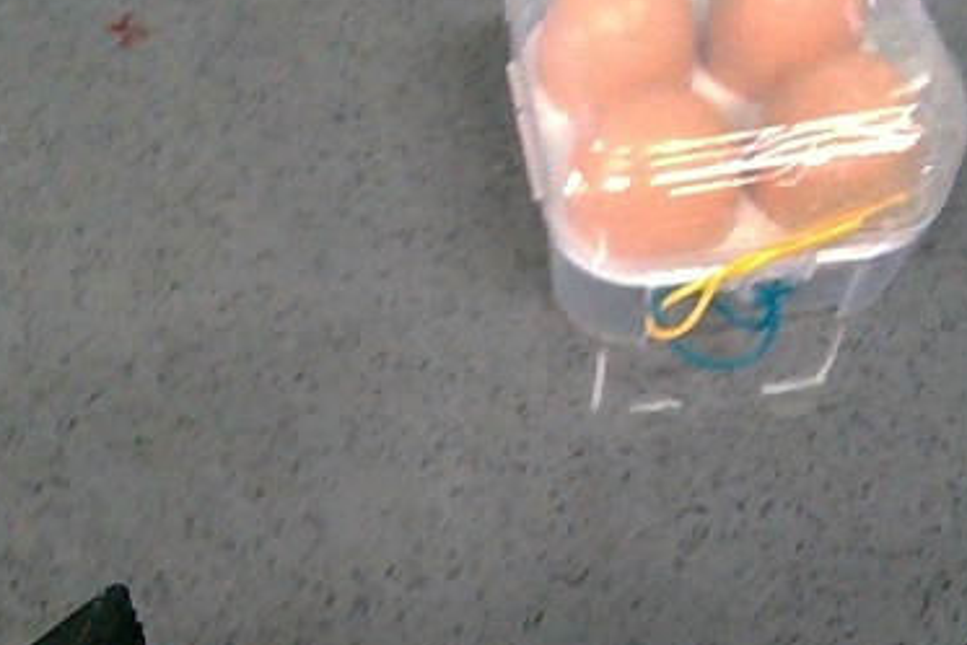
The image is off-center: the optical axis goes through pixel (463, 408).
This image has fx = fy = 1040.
### With the camera at the origin and axes x forward, y right, z up, what are the coordinates of the egg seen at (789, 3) in mm?
256, 81, 101

